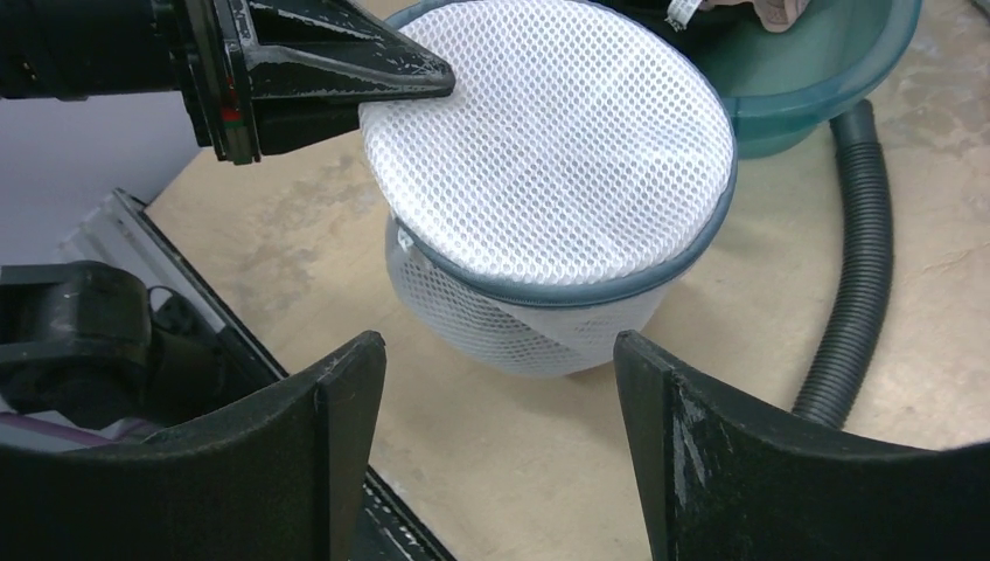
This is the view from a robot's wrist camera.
The axial distance from the jaws to the black hose at (827, 397) is 3.7 cm.
The lateral correction needed for the laundry bag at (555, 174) is to the right.
To line up with the black hose at (827, 397), the gripper must shift right.
The distance from the camera to the laundry bag is 19.9 cm.
